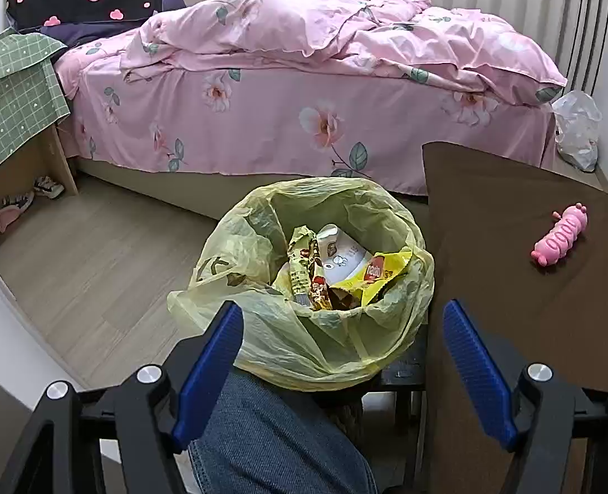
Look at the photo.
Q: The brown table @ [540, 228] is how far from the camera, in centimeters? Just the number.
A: 35.1
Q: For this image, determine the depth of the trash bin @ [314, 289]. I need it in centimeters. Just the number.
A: 36.5
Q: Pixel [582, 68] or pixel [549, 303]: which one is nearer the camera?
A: pixel [549, 303]
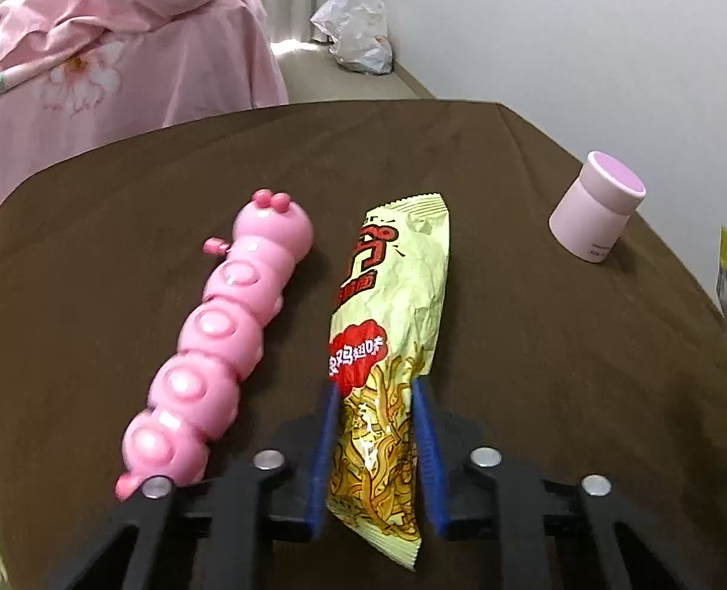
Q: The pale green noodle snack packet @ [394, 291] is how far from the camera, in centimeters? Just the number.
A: 13.4
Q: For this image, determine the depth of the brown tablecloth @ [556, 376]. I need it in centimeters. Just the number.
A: 16.5
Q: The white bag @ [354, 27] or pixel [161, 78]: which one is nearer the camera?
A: pixel [161, 78]
